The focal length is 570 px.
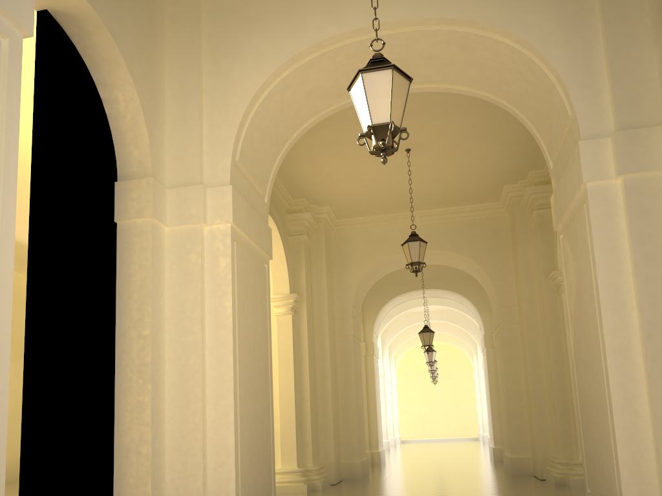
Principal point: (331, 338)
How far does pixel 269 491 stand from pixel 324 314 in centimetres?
720

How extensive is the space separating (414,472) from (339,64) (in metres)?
11.1

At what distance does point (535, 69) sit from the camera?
5.98m

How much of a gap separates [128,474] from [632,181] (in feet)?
18.1

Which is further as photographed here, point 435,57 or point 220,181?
point 435,57

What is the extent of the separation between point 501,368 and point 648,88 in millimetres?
9264

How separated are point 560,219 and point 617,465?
283cm

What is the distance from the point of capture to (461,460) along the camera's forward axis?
1846 cm

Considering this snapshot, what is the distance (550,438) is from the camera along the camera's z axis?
12.2m

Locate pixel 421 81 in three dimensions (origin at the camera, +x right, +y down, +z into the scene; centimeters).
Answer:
(113, -324, 712)

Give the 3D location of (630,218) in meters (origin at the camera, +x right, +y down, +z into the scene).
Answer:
(2.76, -1.10, 5.22)

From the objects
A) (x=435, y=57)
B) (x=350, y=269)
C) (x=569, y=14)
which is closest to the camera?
(x=569, y=14)

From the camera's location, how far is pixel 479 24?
590 centimetres

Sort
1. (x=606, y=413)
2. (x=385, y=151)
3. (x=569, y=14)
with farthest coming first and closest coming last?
(x=569, y=14), (x=606, y=413), (x=385, y=151)

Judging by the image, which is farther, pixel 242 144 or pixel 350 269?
pixel 350 269

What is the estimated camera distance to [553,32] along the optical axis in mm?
5701

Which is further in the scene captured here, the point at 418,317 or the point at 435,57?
the point at 418,317

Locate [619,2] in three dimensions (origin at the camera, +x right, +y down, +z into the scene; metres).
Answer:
(2.81, -3.27, 5.51)

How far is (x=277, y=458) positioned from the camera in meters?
12.5

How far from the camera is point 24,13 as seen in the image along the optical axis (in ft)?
9.99

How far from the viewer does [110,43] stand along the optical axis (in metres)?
5.37

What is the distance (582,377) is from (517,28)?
3.69 metres

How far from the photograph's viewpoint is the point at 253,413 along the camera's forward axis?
20.9 ft
